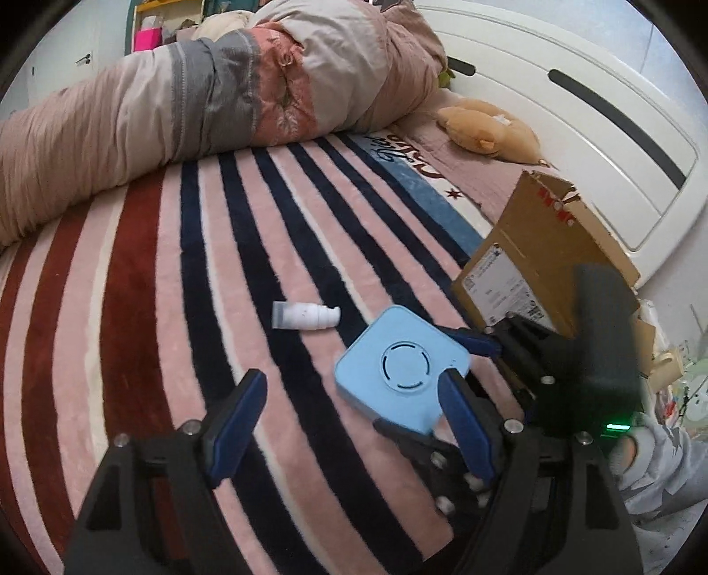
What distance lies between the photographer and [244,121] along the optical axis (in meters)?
0.374

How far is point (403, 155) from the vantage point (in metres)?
0.548

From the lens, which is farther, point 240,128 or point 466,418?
point 240,128

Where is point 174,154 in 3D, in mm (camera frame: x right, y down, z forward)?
(-310, -251, 345)

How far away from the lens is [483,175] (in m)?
0.455

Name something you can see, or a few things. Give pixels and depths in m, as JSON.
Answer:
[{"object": "small white bottle", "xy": [305, 315], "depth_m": 0.247}]

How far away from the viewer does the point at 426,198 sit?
0.448m

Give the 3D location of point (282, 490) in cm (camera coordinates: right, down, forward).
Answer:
(-5.3, 14.4, 16.3)

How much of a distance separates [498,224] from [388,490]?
0.260 metres

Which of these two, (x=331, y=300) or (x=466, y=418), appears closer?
(x=466, y=418)

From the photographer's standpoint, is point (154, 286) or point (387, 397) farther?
point (154, 286)

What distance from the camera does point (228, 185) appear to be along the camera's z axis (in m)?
0.370

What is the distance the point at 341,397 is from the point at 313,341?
58 mm

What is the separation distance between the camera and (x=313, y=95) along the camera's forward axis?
39.0cm

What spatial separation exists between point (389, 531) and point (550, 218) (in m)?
0.284

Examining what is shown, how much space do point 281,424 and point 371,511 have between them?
0.336 feet

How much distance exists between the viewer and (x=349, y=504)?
0.543 ft

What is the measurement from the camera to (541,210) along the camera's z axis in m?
0.179
